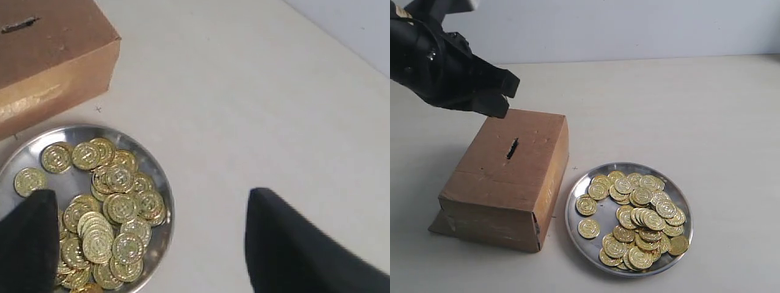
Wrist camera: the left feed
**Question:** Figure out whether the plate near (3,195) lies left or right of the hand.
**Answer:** left

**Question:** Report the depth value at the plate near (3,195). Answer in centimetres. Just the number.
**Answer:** 46.9

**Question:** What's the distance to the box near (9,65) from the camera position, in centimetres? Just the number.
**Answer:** 43.9

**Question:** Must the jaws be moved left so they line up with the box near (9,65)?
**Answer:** Yes

